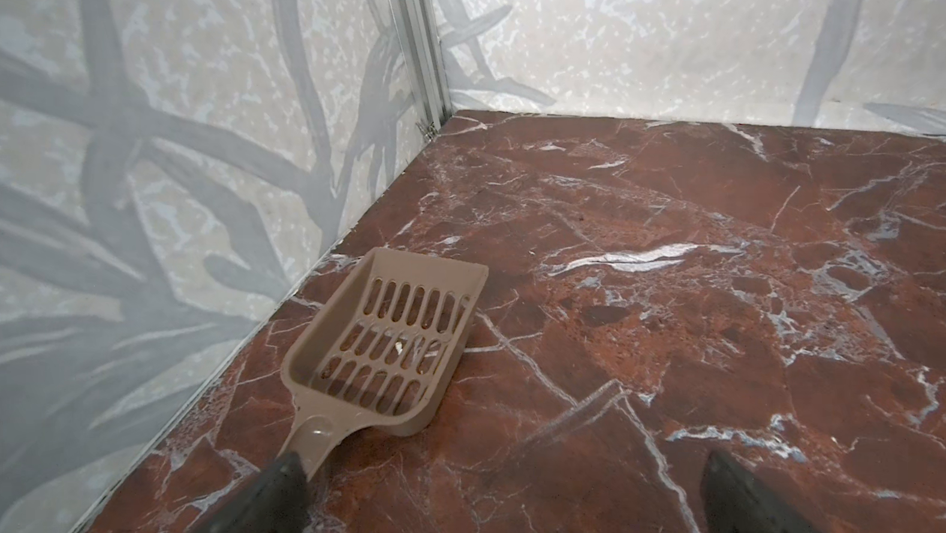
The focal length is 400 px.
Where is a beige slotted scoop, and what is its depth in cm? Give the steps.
Pixel: (367, 367)
Edges: (330, 451), (418, 254)
Size in pixels = √((418 - 330)² + (451 - 254)²) = 216 px
Real size ≈ 11.6 cm
Depth = focal length · real size / size in pixels = 400 · 11.6 / 216 = 21.5 cm
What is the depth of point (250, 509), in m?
0.08
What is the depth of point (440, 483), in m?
0.18
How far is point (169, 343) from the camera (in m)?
0.27
